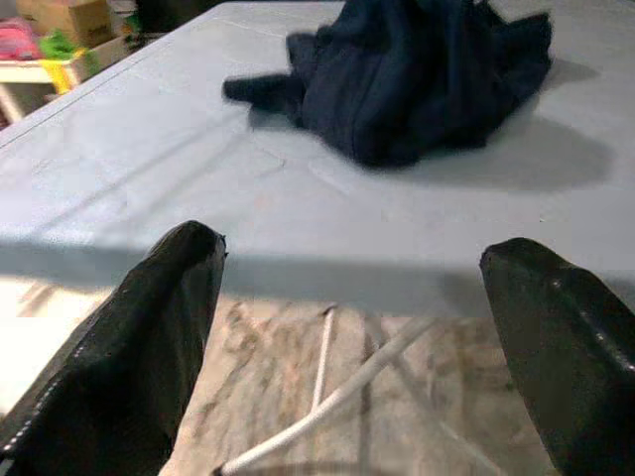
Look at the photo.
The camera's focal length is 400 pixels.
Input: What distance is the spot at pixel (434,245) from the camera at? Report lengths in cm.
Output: about 19 centimeters
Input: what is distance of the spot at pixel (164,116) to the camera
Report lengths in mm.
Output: about 349 millimeters
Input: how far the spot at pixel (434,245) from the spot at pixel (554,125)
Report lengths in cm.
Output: about 17 centimeters
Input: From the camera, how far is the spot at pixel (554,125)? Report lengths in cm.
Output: about 28 centimeters
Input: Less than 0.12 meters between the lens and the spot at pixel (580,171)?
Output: no
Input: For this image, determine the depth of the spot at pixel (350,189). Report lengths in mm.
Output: about 236 millimeters
